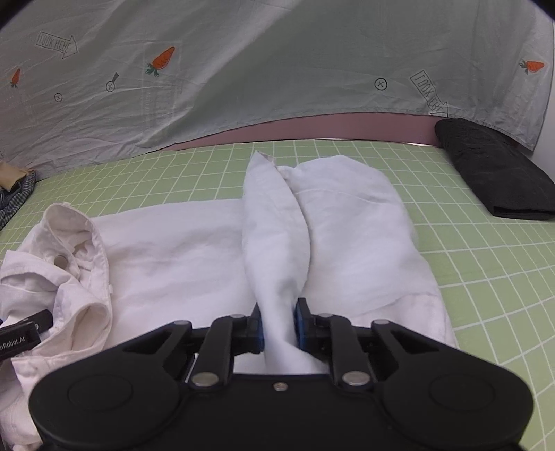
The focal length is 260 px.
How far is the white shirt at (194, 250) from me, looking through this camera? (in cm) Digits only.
24.3
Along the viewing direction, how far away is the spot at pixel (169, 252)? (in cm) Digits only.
23.7
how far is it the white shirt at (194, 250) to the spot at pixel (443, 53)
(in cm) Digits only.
59.9
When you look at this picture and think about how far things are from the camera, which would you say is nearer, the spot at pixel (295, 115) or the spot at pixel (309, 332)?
spot at pixel (309, 332)
